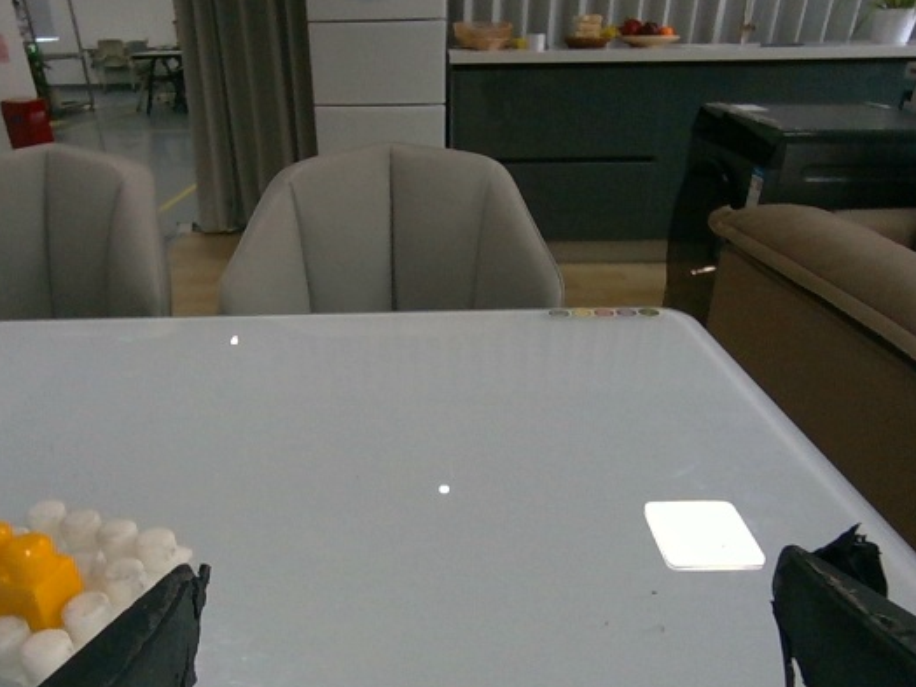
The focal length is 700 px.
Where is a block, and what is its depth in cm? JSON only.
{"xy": [14, 572], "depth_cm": 39.5}
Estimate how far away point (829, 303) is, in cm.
122.0
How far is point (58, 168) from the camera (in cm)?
103.3
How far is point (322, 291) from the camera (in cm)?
101.3
